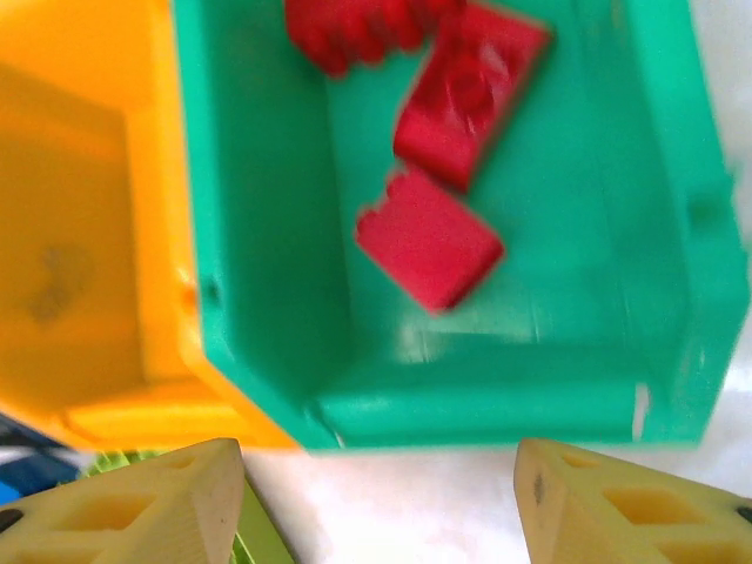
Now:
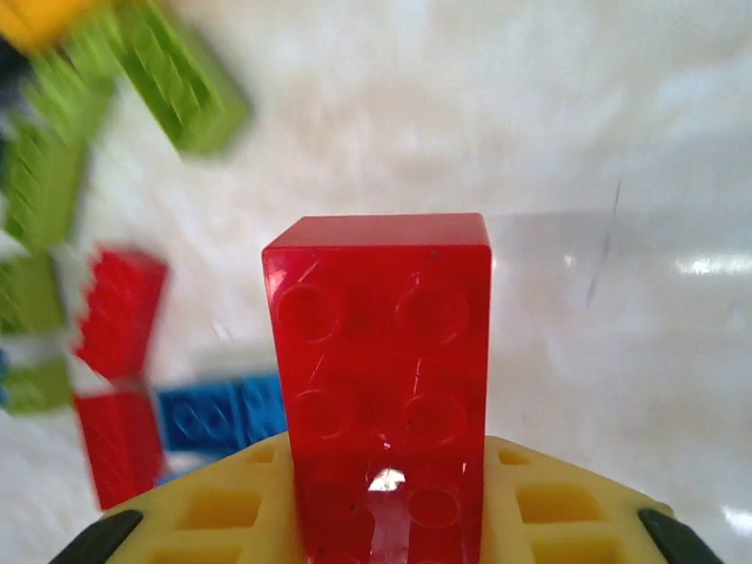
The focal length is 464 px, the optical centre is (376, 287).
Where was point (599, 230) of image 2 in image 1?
out of view
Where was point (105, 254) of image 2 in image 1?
out of view
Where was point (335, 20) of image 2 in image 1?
[420, 535]
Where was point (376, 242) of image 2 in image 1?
out of view
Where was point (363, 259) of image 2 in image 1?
out of view
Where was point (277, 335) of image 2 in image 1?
moved
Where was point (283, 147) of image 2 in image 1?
out of view
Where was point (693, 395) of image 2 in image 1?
out of view
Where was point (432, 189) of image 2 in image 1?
out of view
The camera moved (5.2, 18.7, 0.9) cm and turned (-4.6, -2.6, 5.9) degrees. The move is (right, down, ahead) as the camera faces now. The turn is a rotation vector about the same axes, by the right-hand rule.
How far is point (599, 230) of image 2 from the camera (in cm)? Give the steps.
Same point in image 1: out of view, so can't triangulate
Estimated depth ≈ 14.9 cm
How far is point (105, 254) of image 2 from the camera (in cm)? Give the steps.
Same point in image 1: out of view, so can't triangulate
Estimated depth ≈ 22.2 cm
